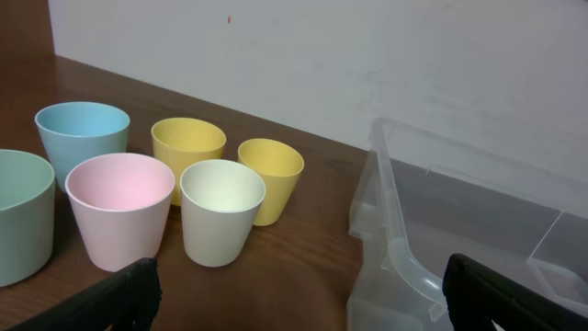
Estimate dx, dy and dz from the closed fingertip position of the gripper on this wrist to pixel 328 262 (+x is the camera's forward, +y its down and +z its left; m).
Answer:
(0.242, 0.075, -0.038)

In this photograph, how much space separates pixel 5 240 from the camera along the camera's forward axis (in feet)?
0.658

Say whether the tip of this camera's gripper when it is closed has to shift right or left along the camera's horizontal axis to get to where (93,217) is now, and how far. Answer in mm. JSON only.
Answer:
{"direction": "left", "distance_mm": 145}

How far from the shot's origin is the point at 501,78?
0.527m

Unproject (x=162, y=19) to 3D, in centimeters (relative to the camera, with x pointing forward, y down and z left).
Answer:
(57.2, -28.3, 25.9)

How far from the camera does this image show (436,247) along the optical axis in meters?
0.408

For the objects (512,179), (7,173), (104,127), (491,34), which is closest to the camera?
(7,173)

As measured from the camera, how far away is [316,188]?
0.464m

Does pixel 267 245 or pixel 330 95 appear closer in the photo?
pixel 267 245

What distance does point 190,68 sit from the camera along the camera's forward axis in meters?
0.609

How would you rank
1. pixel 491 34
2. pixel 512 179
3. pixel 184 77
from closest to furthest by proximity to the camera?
pixel 512 179 → pixel 491 34 → pixel 184 77

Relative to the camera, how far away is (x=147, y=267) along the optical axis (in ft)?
0.289

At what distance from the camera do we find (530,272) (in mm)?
415

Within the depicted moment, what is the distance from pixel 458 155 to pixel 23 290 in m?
0.473

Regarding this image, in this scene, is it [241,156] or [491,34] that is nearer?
[241,156]

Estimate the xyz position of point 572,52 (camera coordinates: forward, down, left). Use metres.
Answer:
(0.492, -0.189, -0.461)

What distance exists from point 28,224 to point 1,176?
62 millimetres

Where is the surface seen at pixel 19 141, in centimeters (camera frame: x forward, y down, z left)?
(37.2, -3.2, 34.8)

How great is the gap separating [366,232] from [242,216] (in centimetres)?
19.0

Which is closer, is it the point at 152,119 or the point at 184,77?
the point at 152,119

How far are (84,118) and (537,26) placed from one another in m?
0.671

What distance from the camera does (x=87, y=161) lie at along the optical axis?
242 millimetres

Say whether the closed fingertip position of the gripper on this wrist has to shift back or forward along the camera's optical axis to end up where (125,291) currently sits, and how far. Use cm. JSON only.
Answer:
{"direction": "back", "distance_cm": 1.8}

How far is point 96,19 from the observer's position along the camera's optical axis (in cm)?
59.0

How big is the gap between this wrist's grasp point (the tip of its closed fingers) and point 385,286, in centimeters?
17.8

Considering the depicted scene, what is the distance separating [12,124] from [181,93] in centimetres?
29.5
